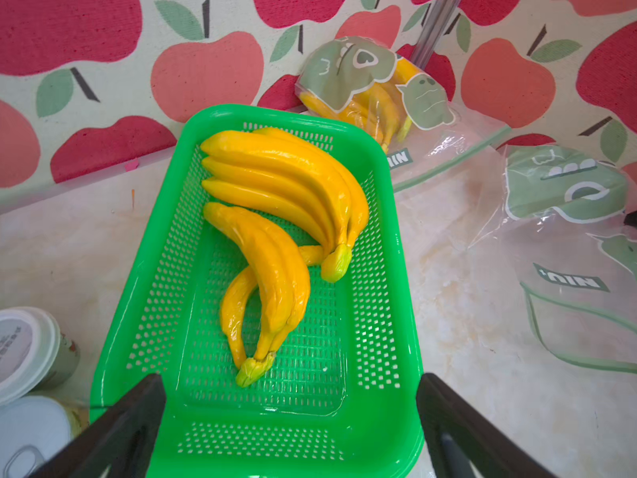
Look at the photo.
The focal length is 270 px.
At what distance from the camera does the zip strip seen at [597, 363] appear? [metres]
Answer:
about 0.403 metres
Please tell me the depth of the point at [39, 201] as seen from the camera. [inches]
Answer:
about 13.6 inches
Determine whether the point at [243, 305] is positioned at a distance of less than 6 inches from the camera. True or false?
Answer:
false
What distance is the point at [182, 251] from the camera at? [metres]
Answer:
about 0.293 metres
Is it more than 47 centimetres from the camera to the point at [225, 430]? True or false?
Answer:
false
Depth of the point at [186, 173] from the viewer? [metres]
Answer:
about 0.297 metres
